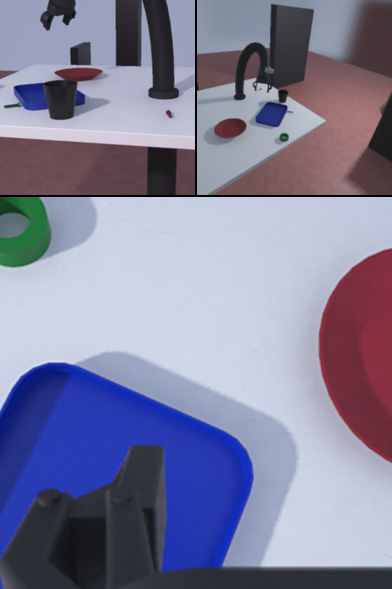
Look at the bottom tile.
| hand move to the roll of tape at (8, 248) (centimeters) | 15 left; 4 up; 24 forward |
